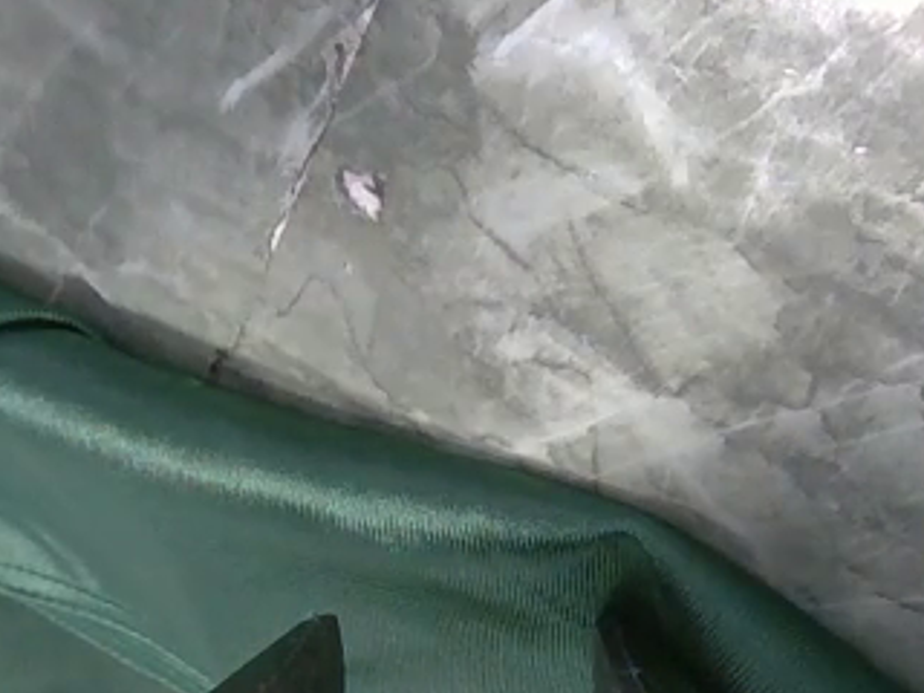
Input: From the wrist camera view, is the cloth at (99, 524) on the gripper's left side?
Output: Yep
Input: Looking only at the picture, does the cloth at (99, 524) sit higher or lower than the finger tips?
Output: Higher
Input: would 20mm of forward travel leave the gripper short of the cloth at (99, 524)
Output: Yep
